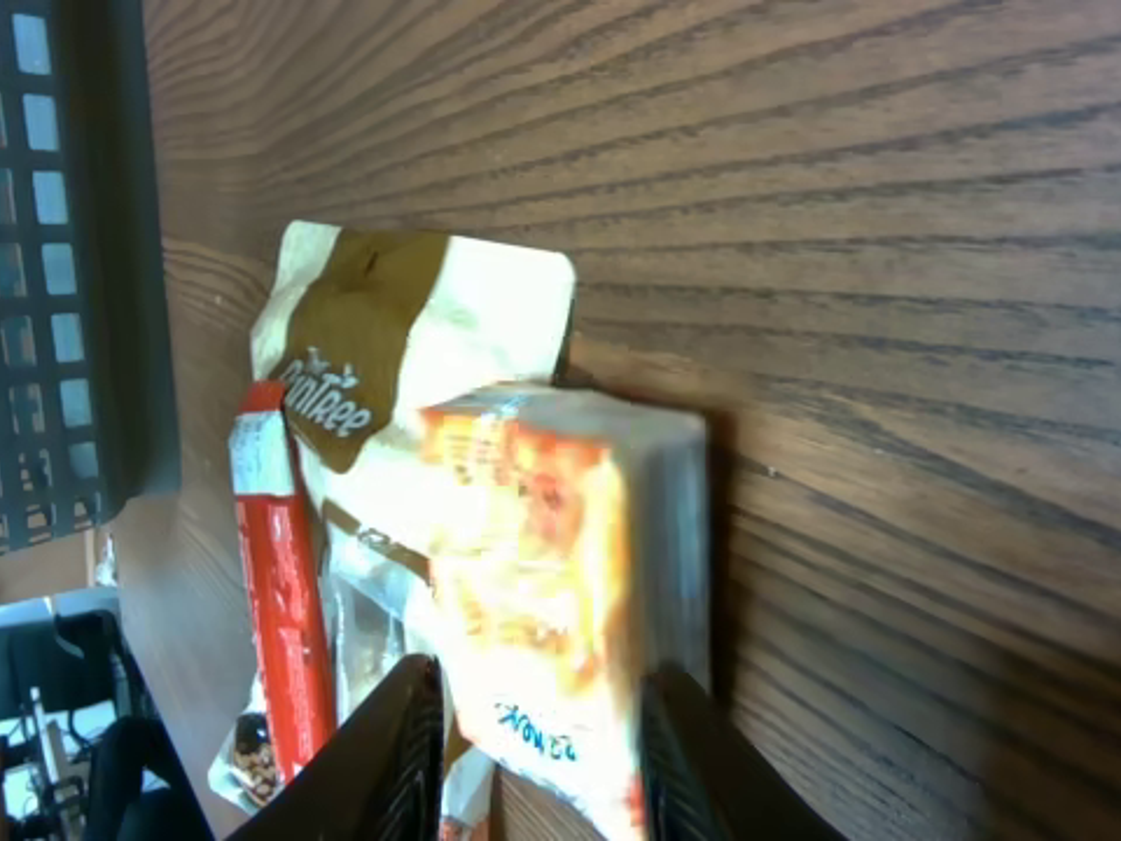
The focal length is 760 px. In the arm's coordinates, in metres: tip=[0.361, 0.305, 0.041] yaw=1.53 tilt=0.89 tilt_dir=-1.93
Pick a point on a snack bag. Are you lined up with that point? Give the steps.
Snack bag: at (568, 489)
Spot straight below the gripper: (776, 593)
Error right in the image ≈ -0.018 m
Error up in the image ≈ 0.020 m
Image right, in the arm's axes = (cos(yaw), sin(yaw)) = (cos(1.53), sin(1.53)) = (0.041, 0.999)
Image up, in the arm's axes = (-sin(yaw), cos(yaw)) = (-0.999, 0.041)
Move = error right * image right + error up * image up = -0.018 * (0.041, 0.999) + 0.020 * (-0.999, 0.041) = (-0.021, -0.017) m
Goal = tip + move = (0.361, 0.305) + (-0.021, -0.017) = (0.340, 0.288) m
Length of the move = sqrt((-0.021)^2 + (-0.017)^2) = 0.027 m
Lined up (within 0.02 m)? 0.027 >= 0.02, so no
